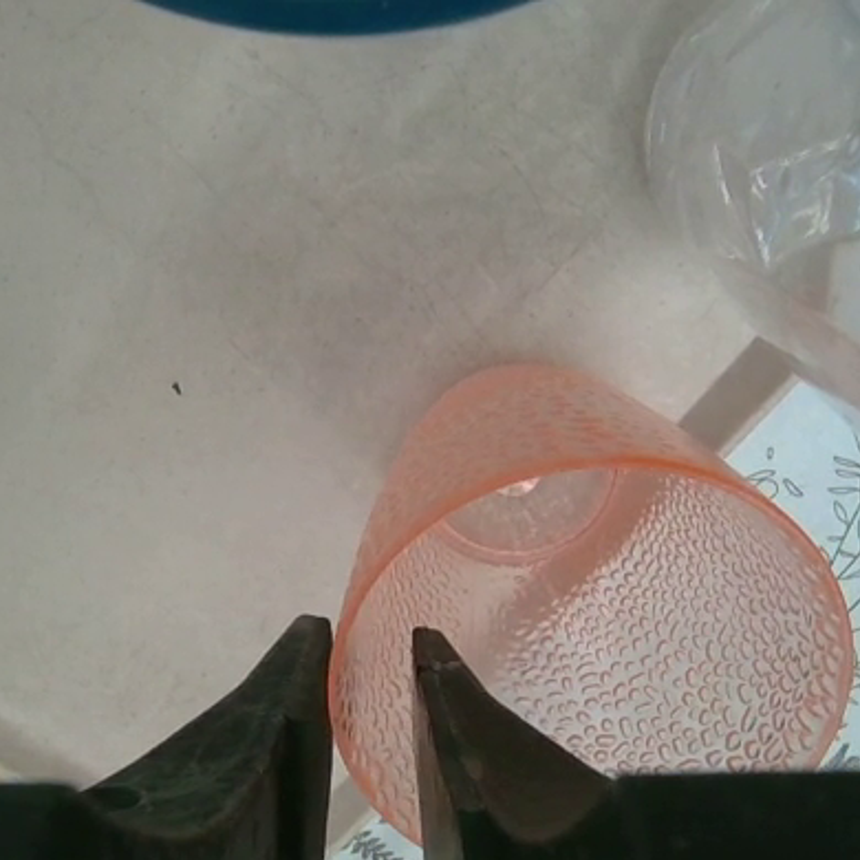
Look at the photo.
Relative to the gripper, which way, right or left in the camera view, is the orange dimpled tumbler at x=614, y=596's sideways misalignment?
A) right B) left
A
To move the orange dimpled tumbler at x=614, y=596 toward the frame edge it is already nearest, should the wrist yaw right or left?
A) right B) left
B
